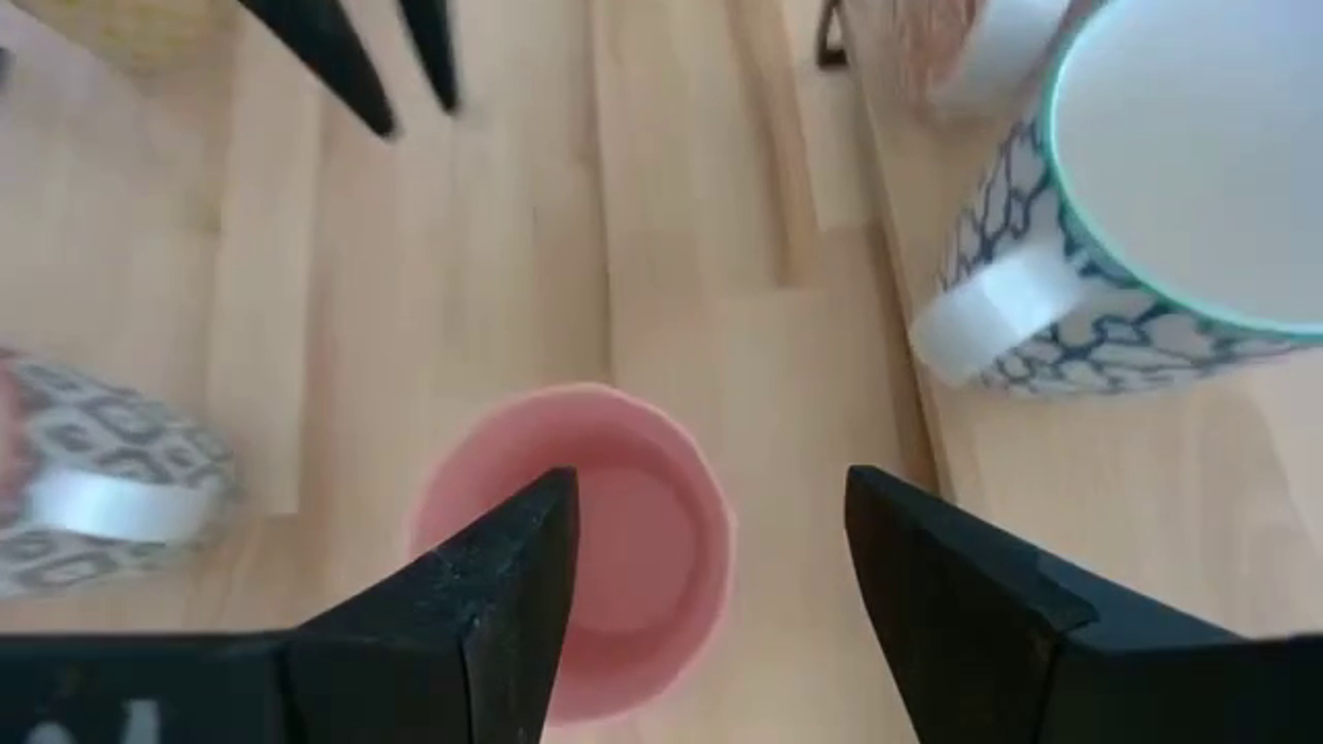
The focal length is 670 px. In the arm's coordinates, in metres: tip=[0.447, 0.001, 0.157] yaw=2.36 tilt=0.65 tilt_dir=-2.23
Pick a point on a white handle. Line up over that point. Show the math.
White handle: pixel (1026, 290)
Spot straight below the gripper: (724, 533)
Gap right in the picture ≈ 0.063 m
Gap up in the picture ≈ 0.041 m
Picture right, in the arm's axes = (cos(yaw), sin(yaw)) = (cos(2.36), sin(2.36)) = (-0.710, 0.704)
Picture up, in the arm's axes = (-sin(yaw), cos(yaw)) = (-0.704, -0.710)
Move = gap right × picture right + gap up × picture up = 0.063 × (-0.710, 0.704) + 0.041 × (-0.704, -0.710) = (-0.074, 0.015) m
Goal = tip + move = (0.447, 0.001) + (-0.074, 0.015) = (0.373, 0.016) m
Length of the move = √((-0.074)² + 0.015²) = 0.076 m
Lined up before moving (within 0.02 m)? 0.076 ≥ 0.02, so no
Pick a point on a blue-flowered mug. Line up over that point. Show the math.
Blue-flowered mug: pixel (1131, 275)
Spot straight below the gripper: (724, 533)
Gap right in the picture ≈ 0.078 m
Gap up in the picture ≈ 0.039 m
Picture right, in the arm's axes = (cos(yaw), sin(yaw)) = (cos(2.36), sin(2.36)) = (-0.710, 0.704)
Picture up, in the arm's axes = (-sin(yaw), cos(yaw)) = (-0.704, -0.710)
Move = gap right × picture right + gap up × picture up = 0.078 × (-0.710, 0.704) + 0.039 × (-0.704, -0.710) = (-0.083, 0.027) m
Goal = tip + move = (0.447, 0.001) + (-0.083, 0.027) = (0.364, 0.028) m
Length of the move = √((-0.083)² + 0.027²) = 0.087 m
Lined up before moving (within 0.02 m)? 0.087 ≥ 0.02, so no
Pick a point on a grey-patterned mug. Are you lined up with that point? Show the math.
Grey-patterned mug: pixel (116, 474)
Spot straight below the gripper: (724, 533)
Gap right in the picture ≈ -0.188 m
Gap up in the picture ≈ 0.015 m
Picture right, in the arm's axes = (cos(yaw), sin(yaw)) = (cos(2.36), sin(2.36)) = (-0.710, 0.704)
Picture up, in the arm's axes = (-sin(yaw), cos(yaw)) = (-0.704, -0.710)
Move = gap right × picture right + gap up × picture up = -0.188 × (-0.710, 0.704) + 0.015 × (-0.704, -0.710) = (0.123, -0.143) m
Goal = tip + move = (0.447, 0.001) + (0.123, -0.143) = (0.570, -0.142) m
Length of the move = √(0.123² + (-0.143)²) = 0.189 m
Lined up (within 0.02 m)? 0.189 ≥ 0.02, so no
